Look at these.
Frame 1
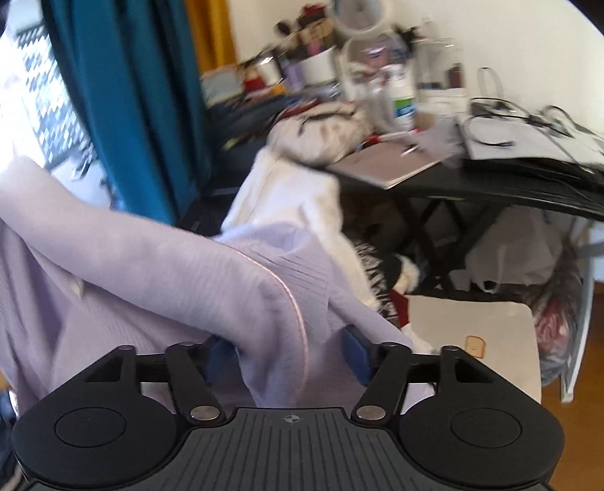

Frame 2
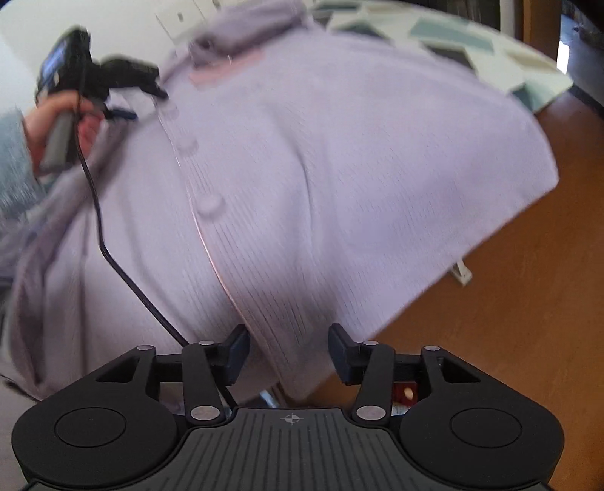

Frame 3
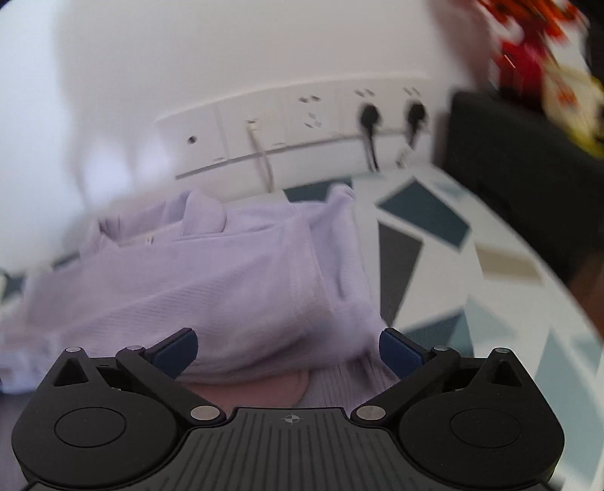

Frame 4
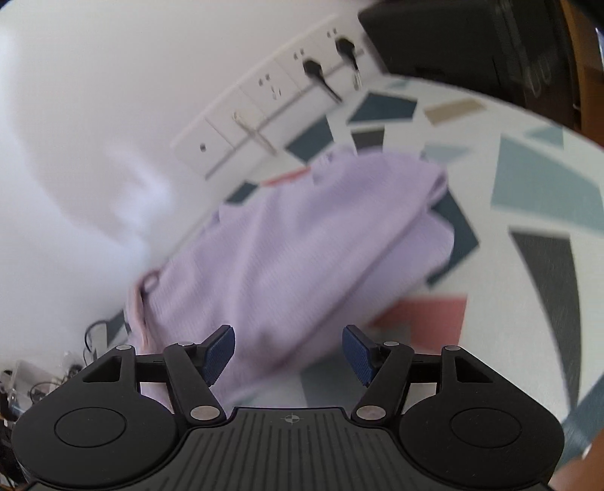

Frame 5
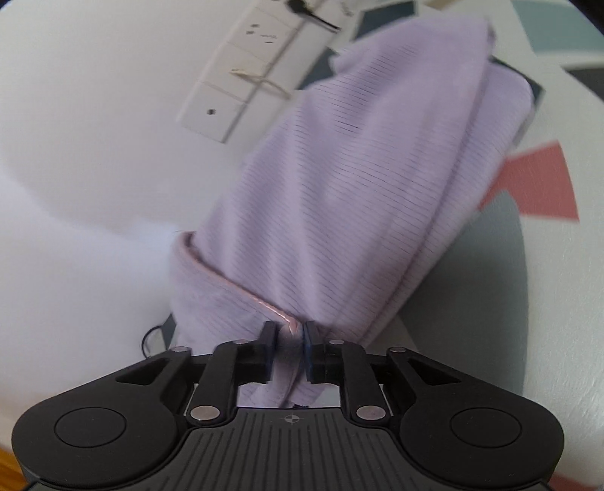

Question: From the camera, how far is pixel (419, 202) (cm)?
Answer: About 12.1 cm.

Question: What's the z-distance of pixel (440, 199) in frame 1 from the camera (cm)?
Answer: About 40.5 cm.

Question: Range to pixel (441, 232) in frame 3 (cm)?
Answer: About 25.5 cm.

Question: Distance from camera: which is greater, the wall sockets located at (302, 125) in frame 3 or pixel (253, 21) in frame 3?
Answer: The wall sockets located at (302, 125) in frame 3.

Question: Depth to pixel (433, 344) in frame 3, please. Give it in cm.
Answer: About 17.7 cm.

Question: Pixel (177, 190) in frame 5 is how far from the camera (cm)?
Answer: About 47.5 cm.

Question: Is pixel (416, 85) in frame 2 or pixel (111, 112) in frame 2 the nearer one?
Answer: Pixel (416, 85) in frame 2.

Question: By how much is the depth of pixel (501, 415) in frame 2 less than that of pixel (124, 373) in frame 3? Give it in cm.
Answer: 2.8 cm.

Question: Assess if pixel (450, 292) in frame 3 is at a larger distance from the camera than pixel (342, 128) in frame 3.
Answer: No.

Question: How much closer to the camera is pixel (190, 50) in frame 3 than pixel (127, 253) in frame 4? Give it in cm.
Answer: 26.5 cm.

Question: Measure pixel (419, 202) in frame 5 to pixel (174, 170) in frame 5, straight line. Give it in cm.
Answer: About 44.2 cm.

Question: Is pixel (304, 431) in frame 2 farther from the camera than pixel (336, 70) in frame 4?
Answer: No.

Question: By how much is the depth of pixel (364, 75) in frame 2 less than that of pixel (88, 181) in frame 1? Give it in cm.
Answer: 131.5 cm.

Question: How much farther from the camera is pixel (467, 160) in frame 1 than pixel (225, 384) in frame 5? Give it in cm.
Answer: 33.3 cm.

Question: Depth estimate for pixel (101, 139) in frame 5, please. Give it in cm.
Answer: About 37.9 cm.

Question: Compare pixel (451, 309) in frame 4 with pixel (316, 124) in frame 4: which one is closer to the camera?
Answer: Pixel (451, 309) in frame 4.

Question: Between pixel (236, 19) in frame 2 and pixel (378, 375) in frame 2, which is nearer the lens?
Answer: Pixel (378, 375) in frame 2.

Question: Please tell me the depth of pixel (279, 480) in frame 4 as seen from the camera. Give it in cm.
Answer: About 3.8 cm.

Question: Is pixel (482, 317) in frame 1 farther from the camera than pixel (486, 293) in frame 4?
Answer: Yes.

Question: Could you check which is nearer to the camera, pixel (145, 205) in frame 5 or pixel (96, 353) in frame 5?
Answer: Pixel (145, 205) in frame 5.

